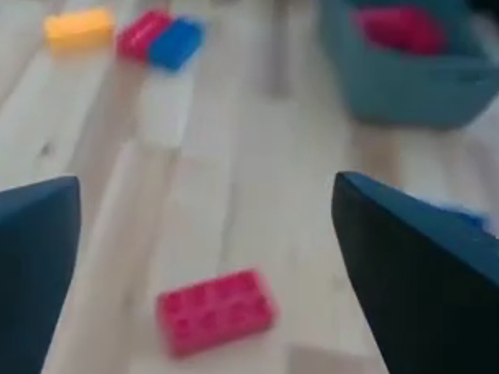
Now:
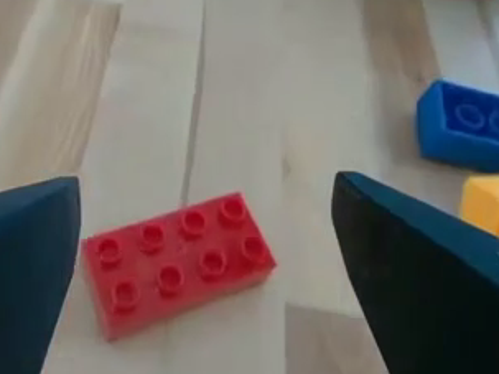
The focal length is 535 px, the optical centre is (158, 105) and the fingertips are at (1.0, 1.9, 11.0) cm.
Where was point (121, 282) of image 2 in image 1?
[180, 319]
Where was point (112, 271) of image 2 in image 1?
[175, 312]
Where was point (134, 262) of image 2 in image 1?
[188, 308]
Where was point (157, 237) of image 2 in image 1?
[203, 294]
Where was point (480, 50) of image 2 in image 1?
[437, 172]
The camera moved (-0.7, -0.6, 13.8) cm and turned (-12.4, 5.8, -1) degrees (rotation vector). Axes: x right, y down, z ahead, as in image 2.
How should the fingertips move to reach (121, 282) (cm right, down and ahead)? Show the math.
Same point in image 1: (180, 319)
Lens distortion: small
Without the rotation = (180, 319) rotated by (12.4, -5.8, 1) degrees = (123, 194)
Shift in y = 194 − 282 = -88 px
Pixels from centre = 194 − 105 = 89 px
Depth = (focal length × move down − pixels from centre × move ahead) / shift = (535 × (-0.6) − 89 × 13.8) / (-88) = (-321 − 1228.2) / (-88) = -1549.2 / (-88) = 17.6 cm
Right of the camera = (x − centre x) × depth / focal length = (121 − 158) × 17.6 / 535 = -1.2 cm
Down from the camera = (y − centre y) × depth / focal length = (282 − 105) × 17.6 / 535 = 5.8 cm
Offset = (right, down, depth) − fingertips = (-1.2, 5.8, 17.6) − (1.0, 1.9, 11.0) = (-2.2, 3.9, 6.6) cm
If I closed now, would that point be between the fingertips? no
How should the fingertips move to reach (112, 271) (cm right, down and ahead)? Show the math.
Same point in image 1: (175, 312)
Lens distortion: small
Without the rotation = (175, 312) rotated by (12.4, -5.8, 1) degrees = (119, 187)
Shift in y = 187 − 271 = -84 px
Pixels from centre = 187 − 105 = 82 px
Depth = (focal length × move down − pixels from centre × move ahead) / shift = (535 × (-0.6) − 82 × 13.8) / (-84) = (-321 − 1131.6) / (-84) = -1452.6 / (-84) = 17.3 cm
Right of the camera = (x − centre x) × depth / focal length = (112 − 158) × 17.3 / 535 = -1.5 cm
Down from the camera = (y − centre y) × depth / focal length = (271 − 105) × 17.3 / 535 = 5.4 cm
Offset = (right, down, depth) − fingertips = (-1.5, 5.4, 17.3) − (1.0, 1.9, 11.0) = (-2.5, 3.5, 6.3) cm
If I closed now, would that point be between the fingertips? no
